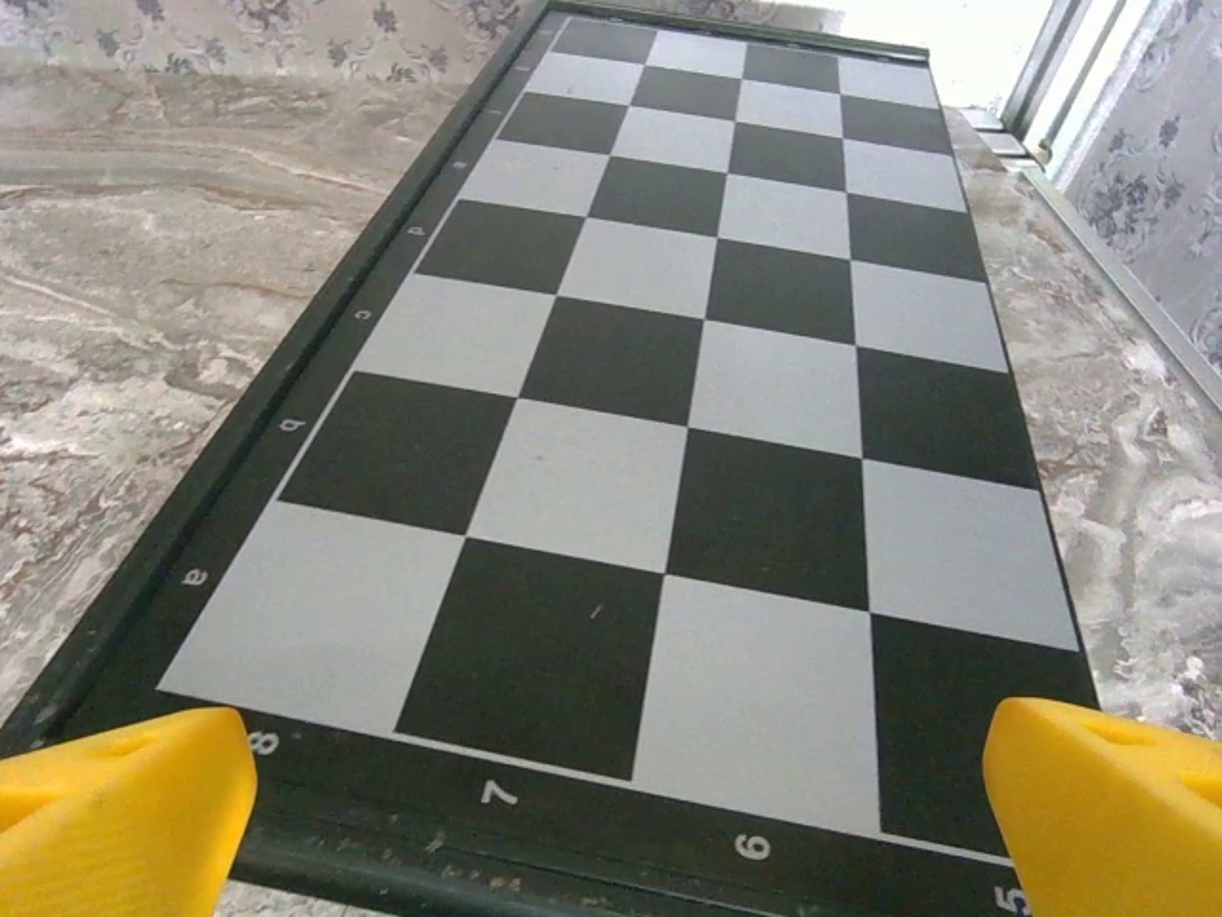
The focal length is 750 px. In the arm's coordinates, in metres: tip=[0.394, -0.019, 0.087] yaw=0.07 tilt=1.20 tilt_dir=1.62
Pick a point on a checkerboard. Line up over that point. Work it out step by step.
Checkerboard: pixel (707, 383)
Where the gripper would land: (609, 820)
Gap right in the picture: about 0.024 m
Gap up in the picture: about 0.100 m
Picture right, in the arm's axes = (cos(yaw), sin(yaw)) = (cos(0.07), sin(0.07)) = (0.998, 0.070)
Picture up, in the arm's axes = (-sin(yaw), cos(yaw)) = (-0.070, 0.998)
Move = gap right * picture right + gap up * picture up = 0.024 * (0.998, 0.070) + 0.100 * (-0.070, 0.998) = (0.017, 0.101) m
Target = tip + move = (0.394, -0.019) + (0.017, 0.101) = (0.411, 0.082) m
Length of the move = sqrt(0.017^2 + 0.101^2) = 0.102 m
Lined up to begin with (within 0.02 m)? 0.102 >= 0.02, so no
